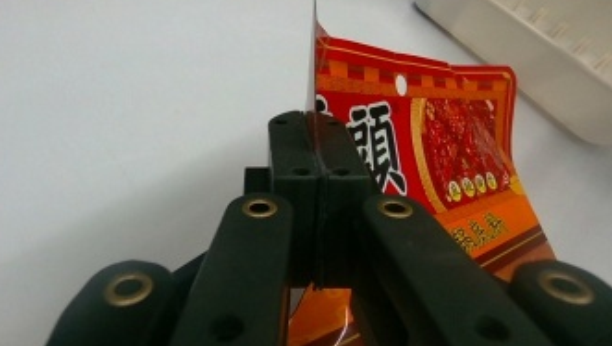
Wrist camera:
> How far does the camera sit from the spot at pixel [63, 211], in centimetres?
19.1 centimetres.
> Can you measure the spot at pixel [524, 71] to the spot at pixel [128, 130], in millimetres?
308 millimetres.
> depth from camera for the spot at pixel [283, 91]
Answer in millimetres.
282 millimetres.
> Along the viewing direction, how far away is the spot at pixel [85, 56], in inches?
9.9 inches.
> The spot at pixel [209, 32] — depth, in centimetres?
29.8 centimetres.
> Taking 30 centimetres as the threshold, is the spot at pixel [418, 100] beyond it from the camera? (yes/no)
No.
